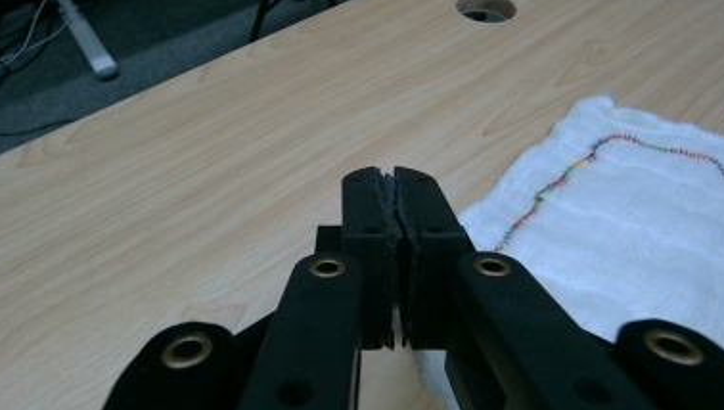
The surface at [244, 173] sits 0.242 metres from the camera.
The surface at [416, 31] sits 0.332 metres from the camera.
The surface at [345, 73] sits 0.300 metres from the camera.
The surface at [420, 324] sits 0.088 metres from the camera.
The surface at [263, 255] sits 0.209 metres from the camera.
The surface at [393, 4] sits 0.357 metres from the camera.
